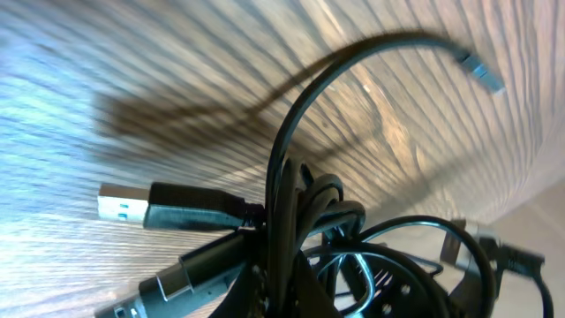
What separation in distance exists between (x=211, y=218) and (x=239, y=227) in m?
0.013

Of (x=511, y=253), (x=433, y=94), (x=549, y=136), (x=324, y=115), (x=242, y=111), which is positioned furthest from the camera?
(x=549, y=136)

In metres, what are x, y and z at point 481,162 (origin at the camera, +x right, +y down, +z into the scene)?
(0.203, 0.003, 0.291)

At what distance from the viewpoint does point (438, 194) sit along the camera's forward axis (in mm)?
309

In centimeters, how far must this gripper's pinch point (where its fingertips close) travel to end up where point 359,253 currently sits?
5.9

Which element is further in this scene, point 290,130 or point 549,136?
point 549,136

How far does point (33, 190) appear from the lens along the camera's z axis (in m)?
0.088

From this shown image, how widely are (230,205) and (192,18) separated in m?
0.056

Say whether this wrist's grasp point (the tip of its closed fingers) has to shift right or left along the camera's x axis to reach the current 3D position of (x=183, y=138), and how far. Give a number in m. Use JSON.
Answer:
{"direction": "left", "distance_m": 0.033}

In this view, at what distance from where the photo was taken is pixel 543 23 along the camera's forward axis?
143 millimetres

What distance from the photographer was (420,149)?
0.195m

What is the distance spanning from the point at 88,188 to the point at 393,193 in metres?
0.212

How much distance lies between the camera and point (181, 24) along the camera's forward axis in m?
0.071

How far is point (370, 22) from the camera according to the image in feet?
0.314

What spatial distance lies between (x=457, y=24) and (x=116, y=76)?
126 millimetres

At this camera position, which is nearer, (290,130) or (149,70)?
(149,70)

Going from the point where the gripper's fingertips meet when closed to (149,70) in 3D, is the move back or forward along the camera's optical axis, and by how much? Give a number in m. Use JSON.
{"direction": "back", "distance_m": 0.019}

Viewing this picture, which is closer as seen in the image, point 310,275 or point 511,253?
point 310,275

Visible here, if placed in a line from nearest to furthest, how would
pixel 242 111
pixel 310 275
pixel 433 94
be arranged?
pixel 310 275 → pixel 242 111 → pixel 433 94

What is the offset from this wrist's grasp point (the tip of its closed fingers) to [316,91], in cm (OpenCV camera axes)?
(1.3, -5.8, 0.9)

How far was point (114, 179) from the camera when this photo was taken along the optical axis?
0.324ft

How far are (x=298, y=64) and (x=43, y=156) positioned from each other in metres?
0.081

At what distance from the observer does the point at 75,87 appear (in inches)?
2.80

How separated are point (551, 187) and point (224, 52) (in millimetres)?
1051

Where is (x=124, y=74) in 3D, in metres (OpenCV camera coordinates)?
(-0.041, -0.022, 0.074)

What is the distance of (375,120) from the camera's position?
14.3 cm

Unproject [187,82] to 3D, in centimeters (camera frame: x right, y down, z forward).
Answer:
(-2.8, -2.2, 8.3)
